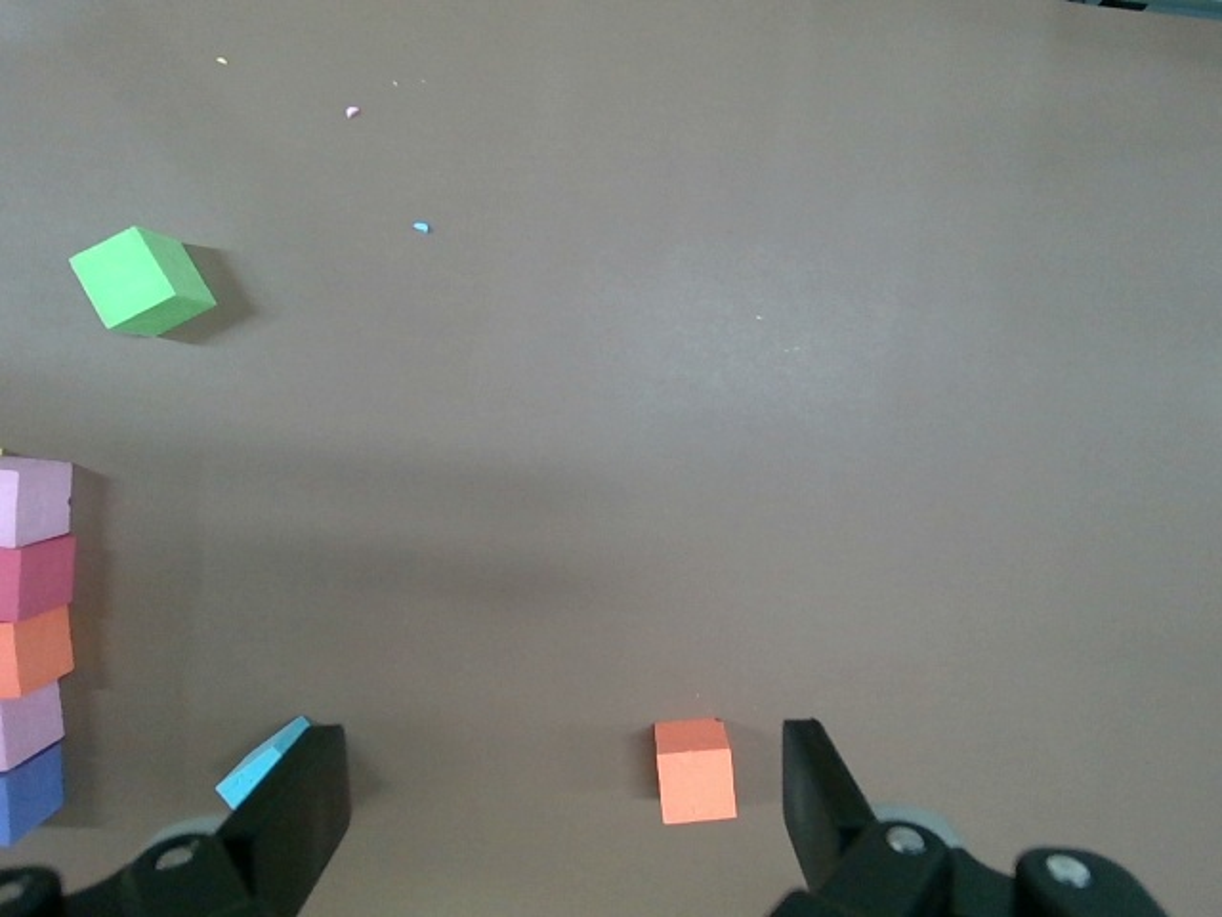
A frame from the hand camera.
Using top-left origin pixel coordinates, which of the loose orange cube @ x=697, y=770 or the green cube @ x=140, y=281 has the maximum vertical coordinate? the loose orange cube
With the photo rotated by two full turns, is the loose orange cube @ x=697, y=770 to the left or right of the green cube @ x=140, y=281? right
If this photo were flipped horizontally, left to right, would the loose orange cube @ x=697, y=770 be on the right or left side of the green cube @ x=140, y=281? left
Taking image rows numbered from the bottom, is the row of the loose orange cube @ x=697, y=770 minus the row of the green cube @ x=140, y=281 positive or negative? negative
